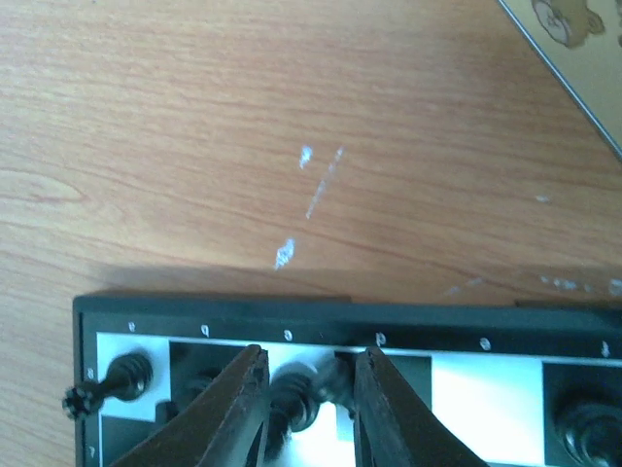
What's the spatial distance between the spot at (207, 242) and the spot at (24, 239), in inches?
3.8 inches.
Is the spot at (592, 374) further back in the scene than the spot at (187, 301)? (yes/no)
No.
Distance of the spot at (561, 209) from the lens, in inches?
5.0 inches.
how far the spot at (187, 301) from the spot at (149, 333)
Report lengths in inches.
0.8 inches.
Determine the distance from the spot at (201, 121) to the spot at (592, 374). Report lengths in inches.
6.4 inches.
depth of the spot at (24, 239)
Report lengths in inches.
7.1 inches.
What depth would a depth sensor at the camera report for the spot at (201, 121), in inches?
6.2 inches.
